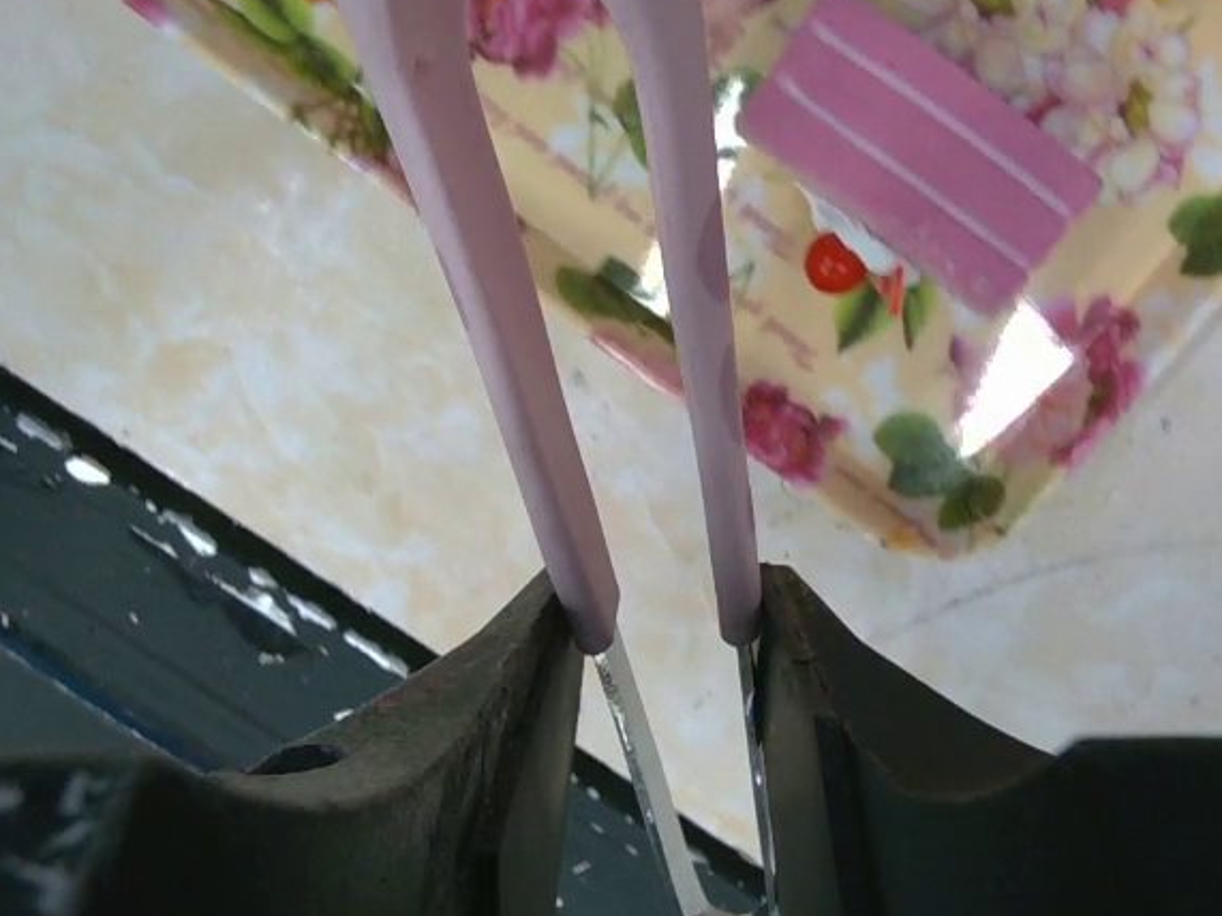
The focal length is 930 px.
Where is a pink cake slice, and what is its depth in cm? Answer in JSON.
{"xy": [908, 146], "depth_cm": 17.6}
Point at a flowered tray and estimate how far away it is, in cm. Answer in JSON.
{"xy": [1216, 95], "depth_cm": 19.4}
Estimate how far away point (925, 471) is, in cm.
22.1
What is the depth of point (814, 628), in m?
0.111
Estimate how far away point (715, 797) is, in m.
0.252
